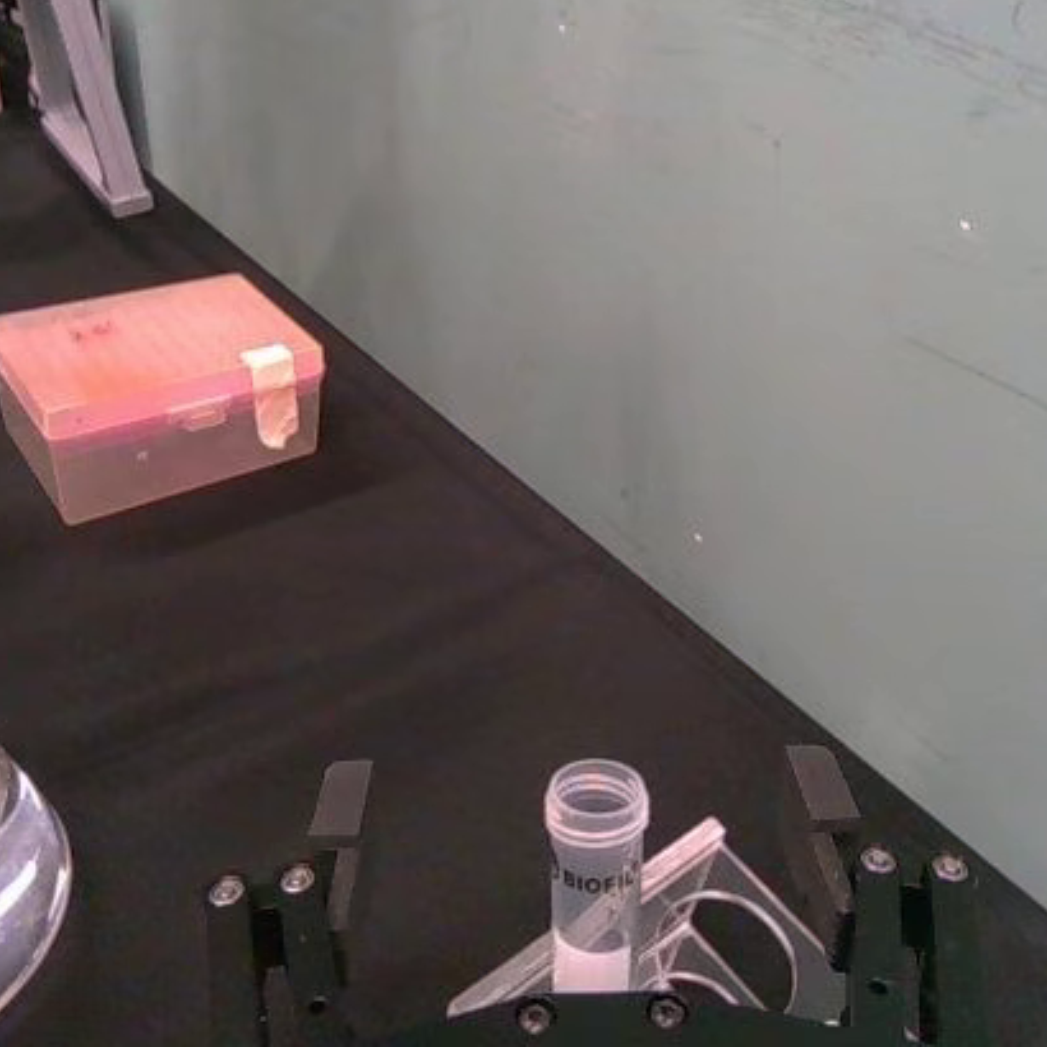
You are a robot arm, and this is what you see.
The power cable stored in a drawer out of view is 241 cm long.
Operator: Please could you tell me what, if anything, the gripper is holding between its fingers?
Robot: The gripper doesn't appear to be holding anything, as its fingers are wide open.
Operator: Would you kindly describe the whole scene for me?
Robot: A black surface runs alongside a plain grey-green wall with a few small marks on it. A translucent box with a pinkish-orange lid sits on the left, and a clear tube with printed lettering stands in a clear plastic holder near the bottom. Part of a clear, curved object shows at the left edge, and a pale upright frame stands in the far left corner.
Operator: What is the distance between the pink tip box at (159, 397) and the test tube at (596, 846), measured point to point? Reply in plain English.
Robot: They're about 27.6 cm apart.
Operator: Let's figure out how wide the pink tip box at (159, 397) is. Reply in plain English.
Robot: It's about 13.3 cm across.
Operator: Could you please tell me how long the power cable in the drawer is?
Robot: The power cable in the drawer is 241 cm long.
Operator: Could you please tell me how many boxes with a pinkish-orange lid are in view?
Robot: There is one box with a pinkish-orange lid.
